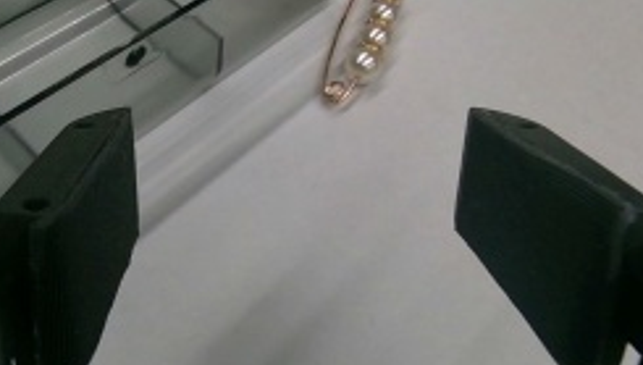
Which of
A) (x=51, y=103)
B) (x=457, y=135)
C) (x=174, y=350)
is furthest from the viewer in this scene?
(x=457, y=135)

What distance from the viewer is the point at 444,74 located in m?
0.197

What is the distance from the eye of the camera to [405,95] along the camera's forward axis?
0.189 meters

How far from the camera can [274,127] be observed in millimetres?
174

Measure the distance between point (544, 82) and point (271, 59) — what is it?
94 millimetres

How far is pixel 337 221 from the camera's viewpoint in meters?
0.161

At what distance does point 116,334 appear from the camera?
0.136 metres

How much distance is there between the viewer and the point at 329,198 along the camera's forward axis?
16.5cm

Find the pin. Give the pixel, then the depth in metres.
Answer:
(368, 27), 0.190 metres

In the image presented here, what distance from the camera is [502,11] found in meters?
0.218

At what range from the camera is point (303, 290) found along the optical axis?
0.150m

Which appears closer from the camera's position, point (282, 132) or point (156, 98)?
point (156, 98)

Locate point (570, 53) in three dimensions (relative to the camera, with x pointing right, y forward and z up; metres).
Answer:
(0.089, 0.212, 0.047)

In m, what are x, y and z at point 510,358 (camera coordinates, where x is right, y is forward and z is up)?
(0.047, 0.151, -0.044)

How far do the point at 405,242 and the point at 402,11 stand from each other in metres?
0.092

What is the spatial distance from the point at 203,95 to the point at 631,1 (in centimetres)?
17.5

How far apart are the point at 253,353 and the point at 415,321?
0.139 feet

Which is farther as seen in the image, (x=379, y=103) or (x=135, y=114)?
(x=379, y=103)
